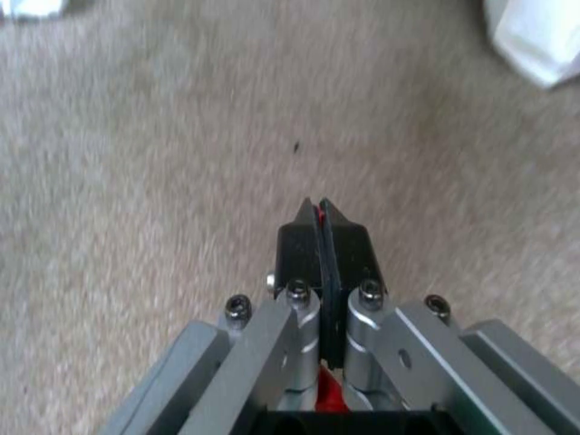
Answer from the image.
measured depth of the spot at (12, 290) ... 16.4 centimetres
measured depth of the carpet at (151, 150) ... 18.8 centimetres
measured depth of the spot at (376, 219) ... 17.5 centimetres
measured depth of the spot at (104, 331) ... 15.9 centimetres
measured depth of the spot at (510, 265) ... 16.8 centimetres
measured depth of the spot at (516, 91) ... 19.9 centimetres
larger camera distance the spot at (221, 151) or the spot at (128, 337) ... the spot at (221, 151)
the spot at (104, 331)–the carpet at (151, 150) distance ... 8.6 centimetres
